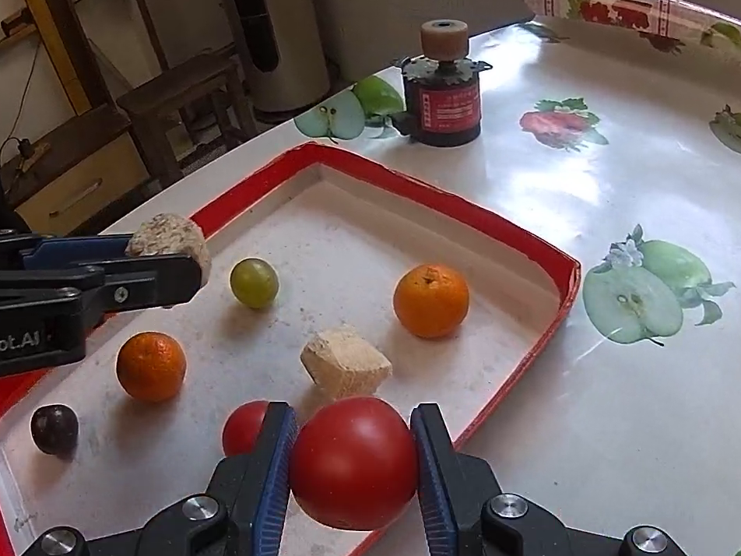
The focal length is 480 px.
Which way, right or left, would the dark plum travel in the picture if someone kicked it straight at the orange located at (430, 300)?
right
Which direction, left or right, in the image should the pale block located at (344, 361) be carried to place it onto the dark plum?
left
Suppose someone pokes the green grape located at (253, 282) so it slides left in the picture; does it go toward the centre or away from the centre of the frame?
away from the centre
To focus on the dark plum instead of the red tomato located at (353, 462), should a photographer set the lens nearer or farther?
farther
